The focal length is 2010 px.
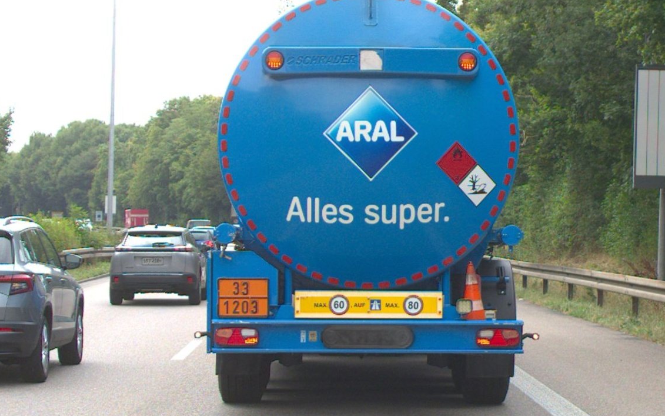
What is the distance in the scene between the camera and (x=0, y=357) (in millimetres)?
17989

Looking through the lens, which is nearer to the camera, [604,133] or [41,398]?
[41,398]

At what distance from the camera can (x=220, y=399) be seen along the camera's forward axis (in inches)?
693

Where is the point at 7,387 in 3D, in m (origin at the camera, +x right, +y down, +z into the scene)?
(-3.05, 1.67, 18.93)

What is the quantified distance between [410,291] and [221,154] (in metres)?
1.75

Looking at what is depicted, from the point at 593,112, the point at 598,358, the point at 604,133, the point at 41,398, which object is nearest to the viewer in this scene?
the point at 41,398

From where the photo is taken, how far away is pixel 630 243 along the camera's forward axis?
57.7 m

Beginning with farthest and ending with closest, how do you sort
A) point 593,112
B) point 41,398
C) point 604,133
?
point 604,133 → point 593,112 → point 41,398

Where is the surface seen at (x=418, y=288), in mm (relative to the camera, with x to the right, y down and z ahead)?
(642, 599, 15088)

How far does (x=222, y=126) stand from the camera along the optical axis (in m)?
15.1

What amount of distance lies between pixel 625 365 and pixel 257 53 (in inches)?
352

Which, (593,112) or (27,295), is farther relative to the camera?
(593,112)

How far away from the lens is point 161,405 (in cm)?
1712

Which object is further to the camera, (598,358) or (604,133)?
(604,133)

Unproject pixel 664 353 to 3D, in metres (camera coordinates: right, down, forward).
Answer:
(4.10, 1.79, 24.74)

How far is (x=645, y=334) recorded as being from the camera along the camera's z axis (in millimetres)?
29344

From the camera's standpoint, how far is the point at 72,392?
18.4 metres

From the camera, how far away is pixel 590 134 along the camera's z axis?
6181 cm

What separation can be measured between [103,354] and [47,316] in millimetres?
5259

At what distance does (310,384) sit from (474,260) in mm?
4741

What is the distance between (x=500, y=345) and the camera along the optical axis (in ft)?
48.4

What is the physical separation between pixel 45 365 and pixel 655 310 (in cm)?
1587

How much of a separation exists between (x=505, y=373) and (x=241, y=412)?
220 cm
